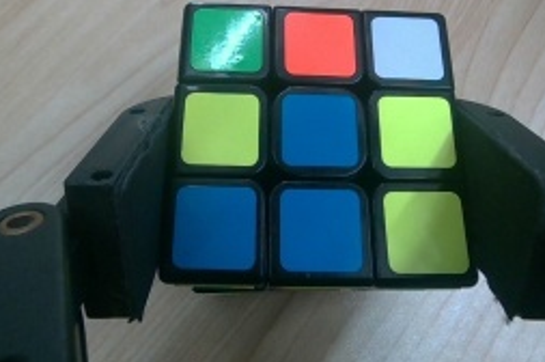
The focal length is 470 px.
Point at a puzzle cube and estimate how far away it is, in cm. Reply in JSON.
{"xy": [313, 147], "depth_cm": 8.5}
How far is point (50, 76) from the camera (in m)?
0.162
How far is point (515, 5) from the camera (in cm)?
17.6
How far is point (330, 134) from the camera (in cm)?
8.6
